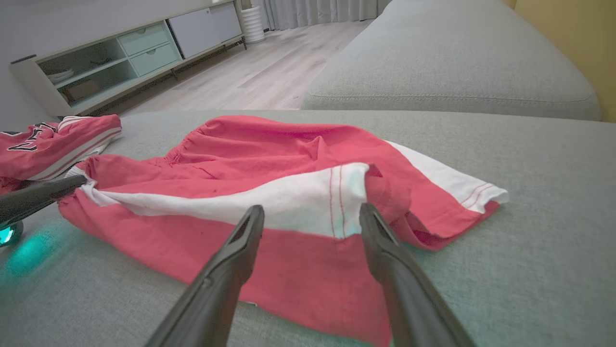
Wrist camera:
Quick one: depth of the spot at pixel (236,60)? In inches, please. Roughly 96.2 inches.
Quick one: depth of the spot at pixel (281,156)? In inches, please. Roughly 9.2 inches.
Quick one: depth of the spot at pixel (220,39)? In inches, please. Roughly 94.1 inches.
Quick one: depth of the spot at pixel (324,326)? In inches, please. Roughly 5.1 inches.
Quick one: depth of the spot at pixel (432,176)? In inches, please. Roughly 7.5 inches.
